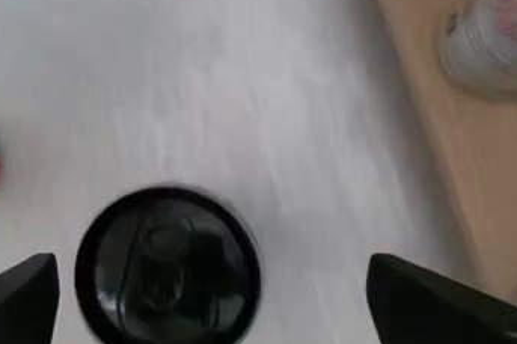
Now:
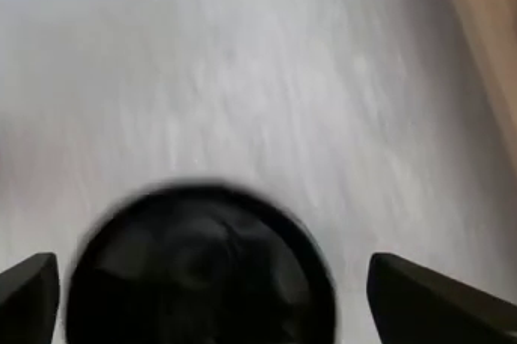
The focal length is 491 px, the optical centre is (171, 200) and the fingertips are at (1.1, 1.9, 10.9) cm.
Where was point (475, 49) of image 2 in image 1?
[404, 71]
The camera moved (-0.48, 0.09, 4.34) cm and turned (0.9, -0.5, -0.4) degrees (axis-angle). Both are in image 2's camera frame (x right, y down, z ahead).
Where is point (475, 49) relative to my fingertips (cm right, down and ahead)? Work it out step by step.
In image 1: (404, 71)
Lens distortion: small
Corrected for the turn = (404, 71) rotated by (-0.9, 0.5, 0.4) degrees = (409, 80)
Disparity in x = 409 − 475 = -66 px
Pixels from centre = 409 − 171 = 238 px
Depth = (focal length × move right − pixels from centre × move ahead) ÷ disparity = (491 × (-0.48) − 238 × 4.34) ÷ (-66) = (-235.68 − 1032.92) ÷ (-66) = -1268.6 ÷ (-66) = 19.2 cm
Right of the camera = (x − centre x) × depth ÷ focal length = (475 − 171) × 19.2 ÷ 491 = 11.9 cm
Down from the camera = (y − centre y) × depth ÷ focal length = (49 − 200) × 19.2 ÷ 491 = -5.9 cm
From the fingertips = (right, down, depth) − fingertips = (11.9, -5.9, 19.2) − (1.1, 1.9, 10.9) = (10.8, -7.8, 8.3) cm
Between the fingers? no
